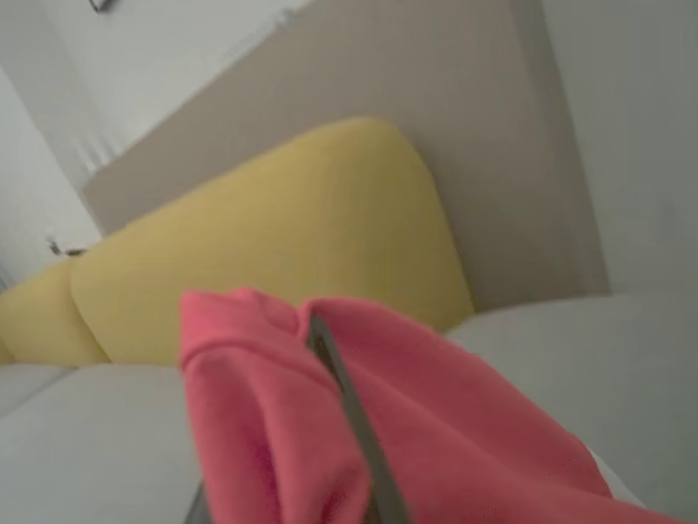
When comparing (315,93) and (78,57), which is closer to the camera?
(315,93)

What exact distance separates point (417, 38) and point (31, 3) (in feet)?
5.33

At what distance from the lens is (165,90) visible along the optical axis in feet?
4.68

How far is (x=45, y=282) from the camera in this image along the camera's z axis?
53.86 inches

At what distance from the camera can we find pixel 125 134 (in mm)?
1633

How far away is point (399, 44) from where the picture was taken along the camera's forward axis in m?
0.77

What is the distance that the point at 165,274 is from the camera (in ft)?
2.87

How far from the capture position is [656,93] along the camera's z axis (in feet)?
2.80

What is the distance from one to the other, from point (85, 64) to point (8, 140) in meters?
0.46

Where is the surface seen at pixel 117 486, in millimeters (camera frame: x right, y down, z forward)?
(-319, 312, 529)

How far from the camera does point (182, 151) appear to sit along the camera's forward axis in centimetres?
115.0

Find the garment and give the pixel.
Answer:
(260,451)

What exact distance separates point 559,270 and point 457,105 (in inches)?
13.38

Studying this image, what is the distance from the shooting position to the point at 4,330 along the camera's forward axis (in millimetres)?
1868

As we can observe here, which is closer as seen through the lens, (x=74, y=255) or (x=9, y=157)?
(x=74, y=255)

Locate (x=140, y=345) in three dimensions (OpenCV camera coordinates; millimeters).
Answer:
(-572, 229, 1099)

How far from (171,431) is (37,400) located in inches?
29.53
